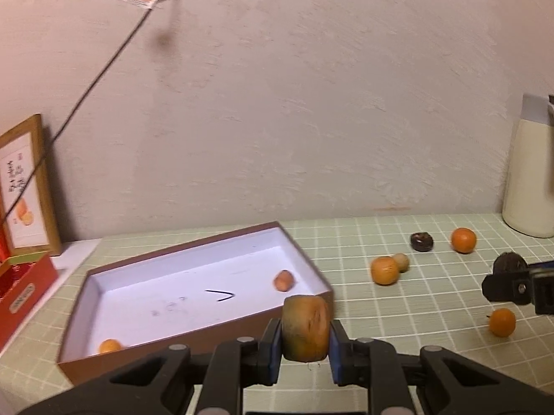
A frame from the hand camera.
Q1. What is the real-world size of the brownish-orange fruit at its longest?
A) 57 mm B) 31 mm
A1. B

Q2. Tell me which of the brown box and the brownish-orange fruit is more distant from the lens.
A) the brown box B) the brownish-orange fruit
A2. A

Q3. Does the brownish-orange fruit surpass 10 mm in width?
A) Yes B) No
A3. A

